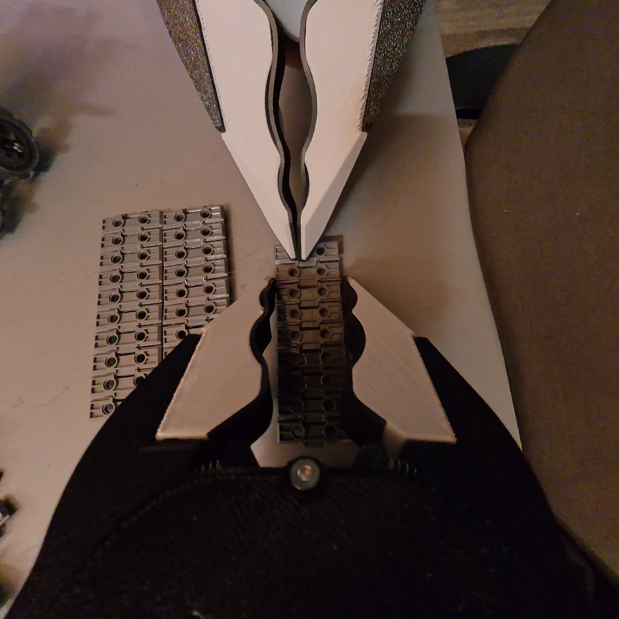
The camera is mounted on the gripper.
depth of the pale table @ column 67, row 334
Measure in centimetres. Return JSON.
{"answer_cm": 15.4}

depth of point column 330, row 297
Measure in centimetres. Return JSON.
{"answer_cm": 14.8}

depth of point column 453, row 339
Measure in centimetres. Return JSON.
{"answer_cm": 14.5}

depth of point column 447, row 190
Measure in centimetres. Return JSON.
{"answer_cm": 16.6}

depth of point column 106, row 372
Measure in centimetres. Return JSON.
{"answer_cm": 14.1}

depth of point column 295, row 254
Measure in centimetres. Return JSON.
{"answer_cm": 14.3}

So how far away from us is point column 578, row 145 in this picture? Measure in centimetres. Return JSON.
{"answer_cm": 12.5}

